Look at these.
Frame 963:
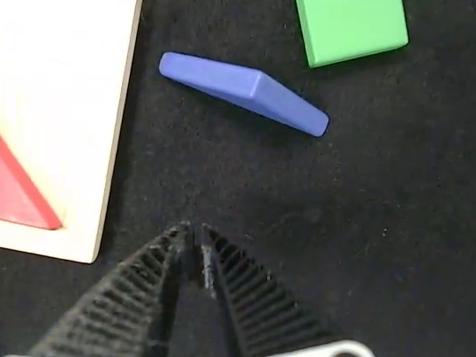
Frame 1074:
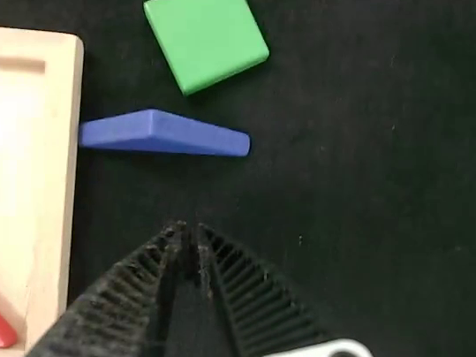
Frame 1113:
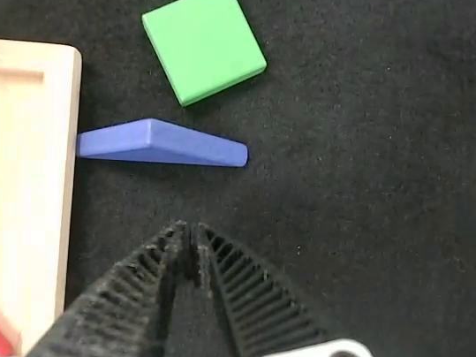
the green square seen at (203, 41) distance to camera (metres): 0.15
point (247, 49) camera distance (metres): 0.15
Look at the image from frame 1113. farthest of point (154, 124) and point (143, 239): point (143, 239)
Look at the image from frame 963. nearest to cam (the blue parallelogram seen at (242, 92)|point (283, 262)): blue parallelogram seen at (242, 92)
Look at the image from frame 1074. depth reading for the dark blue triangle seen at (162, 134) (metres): 0.13
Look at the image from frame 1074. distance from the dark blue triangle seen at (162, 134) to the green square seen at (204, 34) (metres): 0.05
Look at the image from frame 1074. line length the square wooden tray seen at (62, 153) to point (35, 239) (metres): 0.03
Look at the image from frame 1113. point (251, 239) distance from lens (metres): 0.16
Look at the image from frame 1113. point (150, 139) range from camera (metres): 0.12
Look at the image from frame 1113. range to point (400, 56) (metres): 0.17
